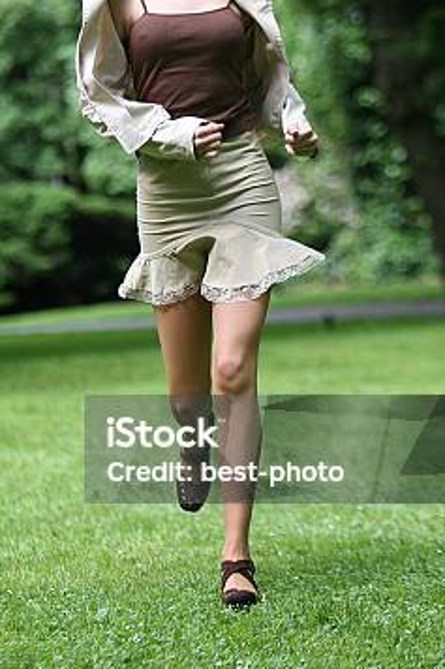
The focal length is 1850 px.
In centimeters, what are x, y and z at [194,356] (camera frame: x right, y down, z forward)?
(-9, 7, 618)

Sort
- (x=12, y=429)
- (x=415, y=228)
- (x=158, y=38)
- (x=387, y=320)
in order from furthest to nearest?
1. (x=415, y=228)
2. (x=387, y=320)
3. (x=12, y=429)
4. (x=158, y=38)

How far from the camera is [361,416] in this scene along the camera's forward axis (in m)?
8.01

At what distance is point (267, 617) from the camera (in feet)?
18.2

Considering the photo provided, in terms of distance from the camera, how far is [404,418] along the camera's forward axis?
7.83m

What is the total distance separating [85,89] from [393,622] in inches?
74.1

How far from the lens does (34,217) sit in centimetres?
3002

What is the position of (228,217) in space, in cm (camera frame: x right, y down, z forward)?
(2, -37, 589)

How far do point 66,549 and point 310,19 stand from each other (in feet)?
60.0

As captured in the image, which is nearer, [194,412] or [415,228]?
[194,412]

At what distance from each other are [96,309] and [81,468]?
70.4 feet

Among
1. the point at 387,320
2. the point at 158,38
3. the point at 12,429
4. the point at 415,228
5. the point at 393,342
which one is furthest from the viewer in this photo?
the point at 415,228

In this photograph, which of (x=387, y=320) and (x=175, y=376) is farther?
(x=387, y=320)

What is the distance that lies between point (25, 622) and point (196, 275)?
1283 mm

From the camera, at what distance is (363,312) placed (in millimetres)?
24662

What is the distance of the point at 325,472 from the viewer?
7528 millimetres

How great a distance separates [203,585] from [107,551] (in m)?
0.80

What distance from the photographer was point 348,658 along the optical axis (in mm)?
5032

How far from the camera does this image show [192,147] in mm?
5583

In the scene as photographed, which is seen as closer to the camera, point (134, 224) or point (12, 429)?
point (12, 429)

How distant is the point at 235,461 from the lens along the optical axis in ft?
19.5

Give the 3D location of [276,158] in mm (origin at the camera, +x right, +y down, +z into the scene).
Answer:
(1029, -3314, 34933)

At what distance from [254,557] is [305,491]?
1103mm
